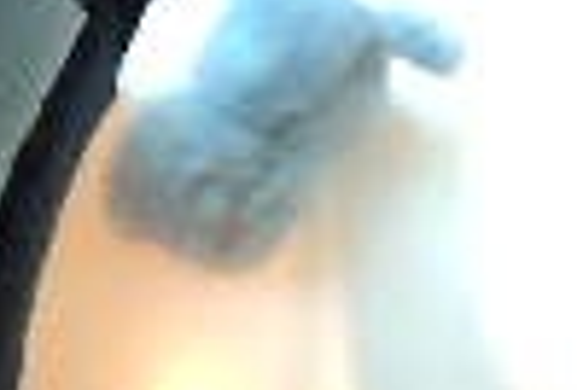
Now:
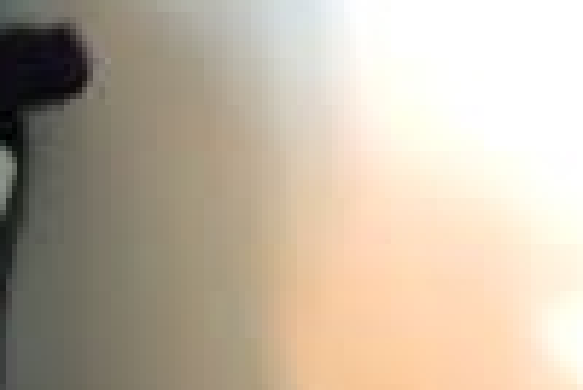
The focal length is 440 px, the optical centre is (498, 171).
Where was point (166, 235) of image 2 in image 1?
[369, 249]
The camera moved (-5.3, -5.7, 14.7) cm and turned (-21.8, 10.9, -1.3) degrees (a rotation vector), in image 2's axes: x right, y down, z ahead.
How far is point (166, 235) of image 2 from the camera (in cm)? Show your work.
Same point in image 1: (369, 249)
Lens distortion: too large to triangulate
Depth by eye ≈ 6.8 cm
